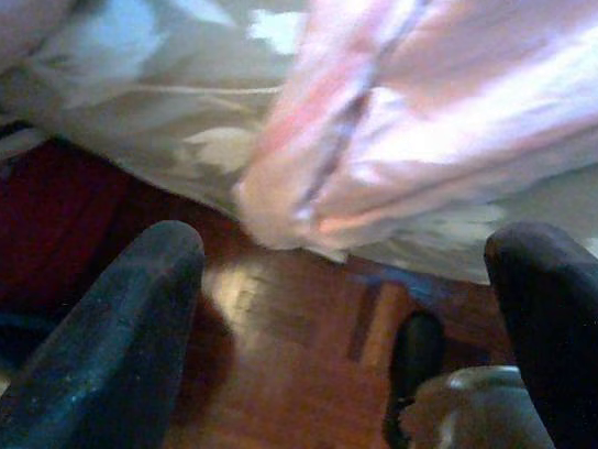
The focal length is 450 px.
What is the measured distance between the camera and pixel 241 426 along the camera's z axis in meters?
0.674

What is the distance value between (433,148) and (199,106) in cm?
14.2

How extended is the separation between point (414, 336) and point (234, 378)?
0.279m

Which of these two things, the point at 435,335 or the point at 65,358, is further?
the point at 435,335

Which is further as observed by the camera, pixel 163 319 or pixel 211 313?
pixel 211 313

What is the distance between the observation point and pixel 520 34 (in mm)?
189

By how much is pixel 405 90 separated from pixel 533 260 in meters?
0.140

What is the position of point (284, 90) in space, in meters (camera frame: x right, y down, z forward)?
(-0.007, -0.067, 0.225)

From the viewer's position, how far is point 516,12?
0.181 meters

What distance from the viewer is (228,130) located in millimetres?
271

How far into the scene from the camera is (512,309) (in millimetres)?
90

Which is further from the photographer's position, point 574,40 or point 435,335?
point 435,335

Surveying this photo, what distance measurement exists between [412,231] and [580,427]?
0.207m

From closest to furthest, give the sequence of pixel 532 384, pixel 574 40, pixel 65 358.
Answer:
pixel 65 358 < pixel 532 384 < pixel 574 40

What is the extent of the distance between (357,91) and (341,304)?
0.494 meters

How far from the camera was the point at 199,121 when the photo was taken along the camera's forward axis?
27.4 cm

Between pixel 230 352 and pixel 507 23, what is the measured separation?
23.96 inches

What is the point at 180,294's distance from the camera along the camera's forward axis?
0.275 ft

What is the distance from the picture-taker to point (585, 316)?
0.066 metres

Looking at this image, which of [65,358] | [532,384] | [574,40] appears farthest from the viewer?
[574,40]

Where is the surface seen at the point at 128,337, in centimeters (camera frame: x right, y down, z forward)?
(-2.4, 1.6, 6.3)

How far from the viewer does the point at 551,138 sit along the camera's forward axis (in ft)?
0.653

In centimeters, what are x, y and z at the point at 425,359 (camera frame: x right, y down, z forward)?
(18.2, 19.3, 62.9)
